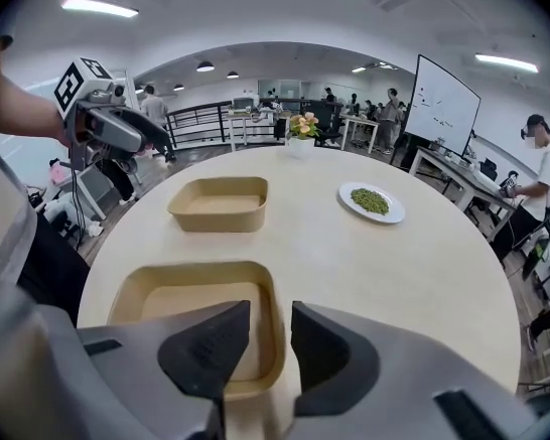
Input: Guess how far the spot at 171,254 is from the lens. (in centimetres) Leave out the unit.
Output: 20.9
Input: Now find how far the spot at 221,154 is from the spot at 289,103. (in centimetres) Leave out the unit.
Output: 185.4
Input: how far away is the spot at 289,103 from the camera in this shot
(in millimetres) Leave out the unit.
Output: 2882
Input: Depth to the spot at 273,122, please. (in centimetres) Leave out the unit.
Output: 210.4
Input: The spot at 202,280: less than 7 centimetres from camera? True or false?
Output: False.
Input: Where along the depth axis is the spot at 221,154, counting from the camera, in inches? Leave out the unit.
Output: 115.1
